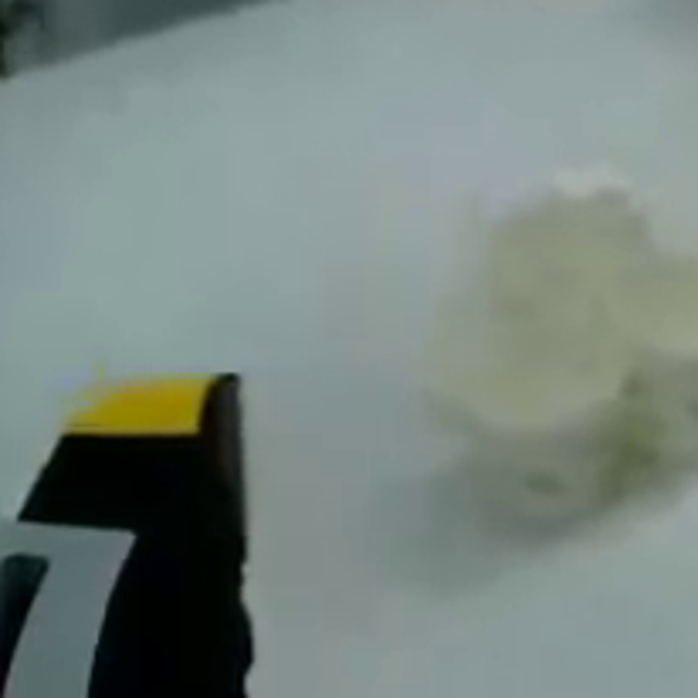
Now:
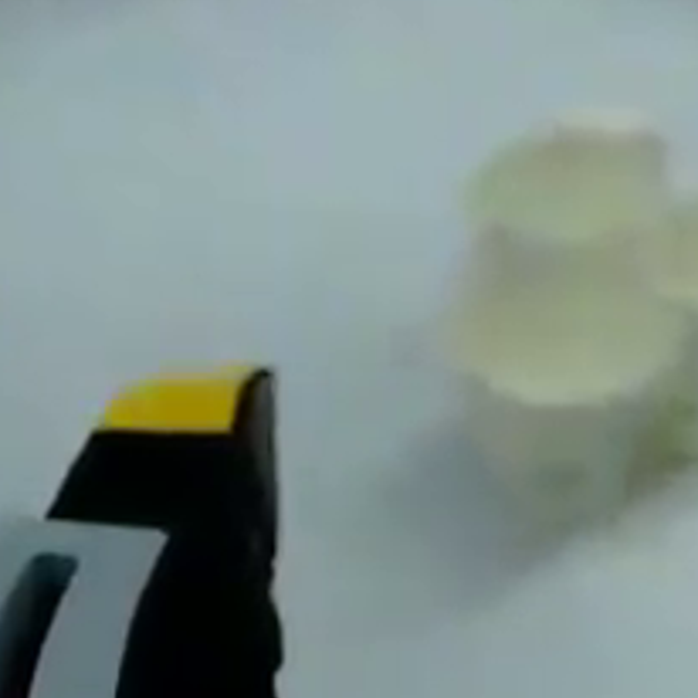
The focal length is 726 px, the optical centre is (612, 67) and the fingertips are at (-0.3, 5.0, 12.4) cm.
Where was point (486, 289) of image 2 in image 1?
[467, 325]
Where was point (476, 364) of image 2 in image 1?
[455, 390]
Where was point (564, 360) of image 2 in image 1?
[528, 390]
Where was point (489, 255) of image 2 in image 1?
[476, 292]
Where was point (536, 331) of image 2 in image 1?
[506, 363]
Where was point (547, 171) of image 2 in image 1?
[517, 229]
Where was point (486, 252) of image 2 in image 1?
[474, 289]
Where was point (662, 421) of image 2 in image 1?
[628, 437]
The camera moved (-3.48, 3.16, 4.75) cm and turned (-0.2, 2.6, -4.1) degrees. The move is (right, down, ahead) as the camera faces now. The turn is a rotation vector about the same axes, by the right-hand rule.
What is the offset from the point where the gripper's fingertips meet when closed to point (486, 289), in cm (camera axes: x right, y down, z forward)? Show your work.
In image 1: (467, 325)
Lens distortion: too large to triangulate
Depth ≈ 21.7 cm
Right of the camera ≈ -3.9 cm
Down from the camera ≈ 7.0 cm
From the fingertips = (right, down, depth) − fingertips = (-3.9, 7.0, 21.7) − (-0.3, 5.0, 12.4) = (-3.6, 2.0, 9.3) cm
Would the fingertips close on that exact spot? no
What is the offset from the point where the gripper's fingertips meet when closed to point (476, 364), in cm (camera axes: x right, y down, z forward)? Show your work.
In image 1: (455, 390)
Lens distortion: too large to triangulate
Depth ≈ 18.8 cm
Right of the camera ≈ -3.8 cm
Down from the camera ≈ 8.3 cm
From the fingertips = (right, down, depth) − fingertips = (-3.8, 8.3, 18.8) − (-0.3, 5.0, 12.4) = (-3.5, 3.3, 6.4) cm
Would the fingertips close on that exact spot? no
